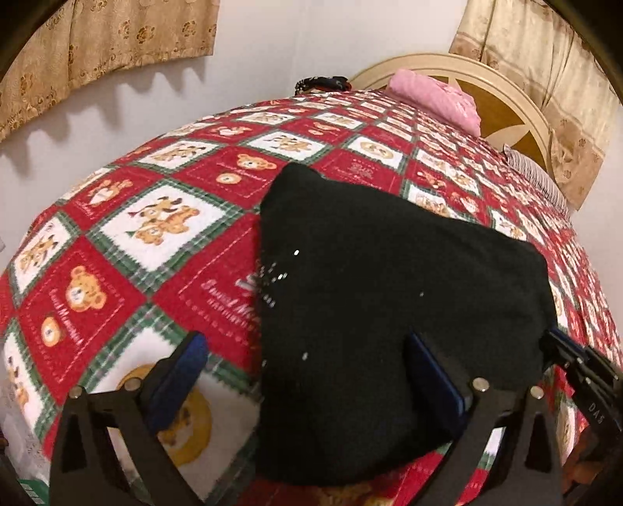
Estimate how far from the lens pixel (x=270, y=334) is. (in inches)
4.0

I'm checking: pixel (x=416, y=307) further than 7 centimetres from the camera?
Yes

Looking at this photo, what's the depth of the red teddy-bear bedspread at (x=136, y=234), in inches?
5.4

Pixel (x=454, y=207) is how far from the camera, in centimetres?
26.0

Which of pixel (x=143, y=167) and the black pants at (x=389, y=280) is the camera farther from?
pixel (x=143, y=167)

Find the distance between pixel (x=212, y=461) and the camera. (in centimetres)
7.3

